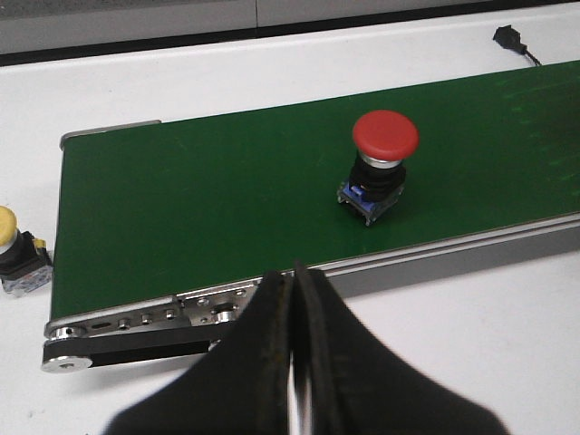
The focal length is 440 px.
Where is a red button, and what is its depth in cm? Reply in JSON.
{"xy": [385, 135], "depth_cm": 25.2}
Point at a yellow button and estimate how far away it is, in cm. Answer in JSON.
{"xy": [6, 217], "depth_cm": 31.1}
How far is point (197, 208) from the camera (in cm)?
32.0
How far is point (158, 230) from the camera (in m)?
0.31
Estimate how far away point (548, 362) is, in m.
0.33
